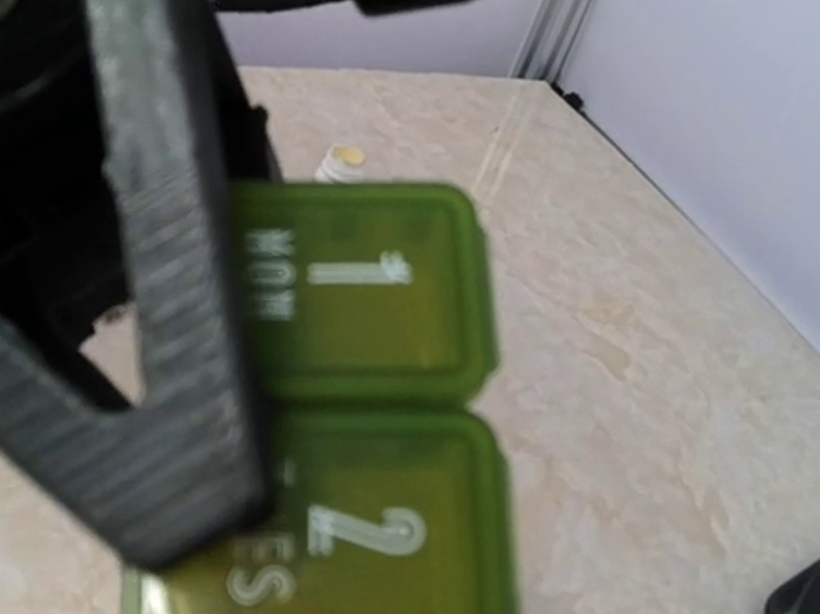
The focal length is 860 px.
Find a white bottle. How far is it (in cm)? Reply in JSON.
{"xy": [343, 164], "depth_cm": 48.7}
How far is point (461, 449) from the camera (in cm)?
9.0
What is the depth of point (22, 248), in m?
0.146
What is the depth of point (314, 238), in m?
0.098
